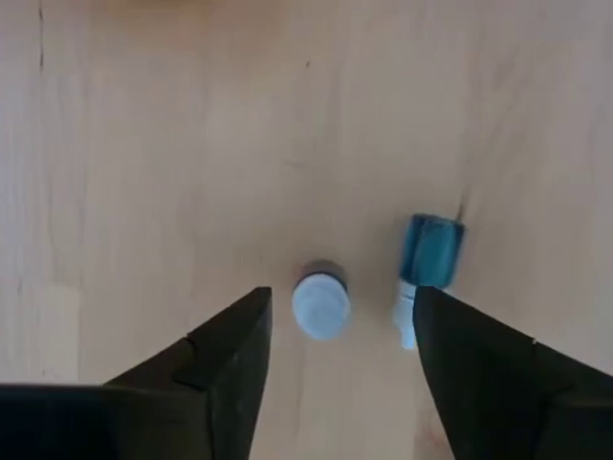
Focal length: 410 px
The direct distance between the blue bottle @ [433, 252] and the upright white-capped food coloring bottle @ [321, 306] works out to four centimetres.
The depth of the upright white-capped food coloring bottle @ [321, 306] is twelve centimetres.
The blue bottle @ [433, 252] is at a depth of thirteen centimetres.
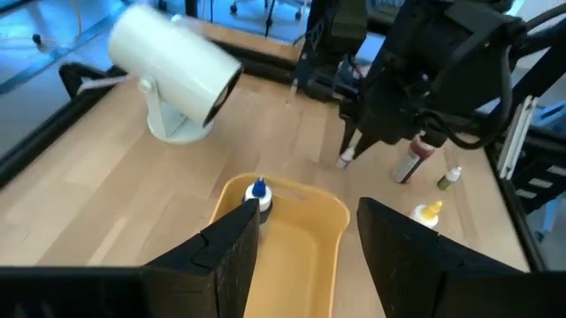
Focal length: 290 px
The direct distance between point [295, 36] and point [122, 66] works out to two hundred thirty-nine centimetres.
The depth of point [295, 36] is two hundred fifty-three centimetres.
Point [73, 113] is at a depth of forty-four centimetres.
